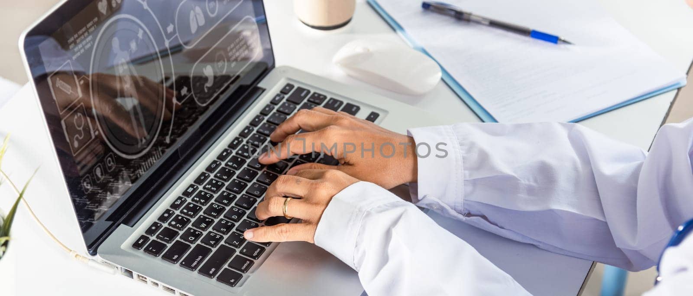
[request] Judging by the image, how wide do you think the white computer mouse is?
[reply] 5.1 centimetres.
[request] closer one? the laptop keyboard / the white computer mouse
[reply] The laptop keyboard.
[request] What is the maximum extent of the white computer mouse?
[reply] 11.8 centimetres.
